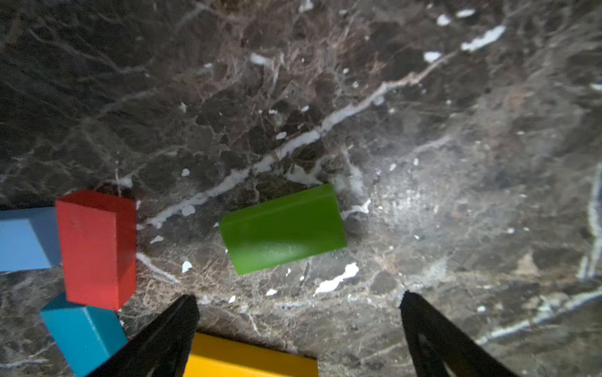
> Is the surface at (378, 90) less than 0.062 m out from the lens?
Nope.
> From this vantage point, how far off is the surface at (546, 357)? Round it.
I'd say 0.15 m.
> Say the depth of the red block near (97, 248). Round it.
The red block near (97, 248) sits about 0.11 m away.
> Let me know the depth of the short green block near (282, 228). Round it.
It's 0.10 m away.
> How far from the camera would you say the surface at (274, 88) is? Round it.
Approximately 0.10 m.
